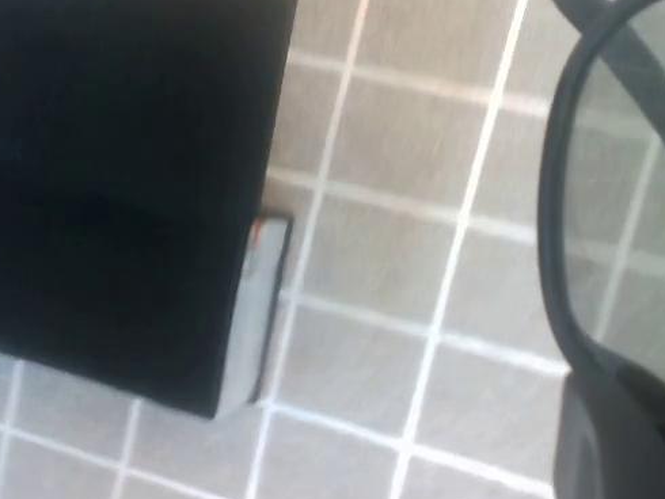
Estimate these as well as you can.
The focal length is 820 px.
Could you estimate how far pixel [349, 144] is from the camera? 27.0cm
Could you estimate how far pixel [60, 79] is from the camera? 25.8cm
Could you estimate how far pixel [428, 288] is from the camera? 26.4cm
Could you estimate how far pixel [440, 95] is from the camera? 26.2cm
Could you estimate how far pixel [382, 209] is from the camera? 26.8cm
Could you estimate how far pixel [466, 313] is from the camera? 26.1cm
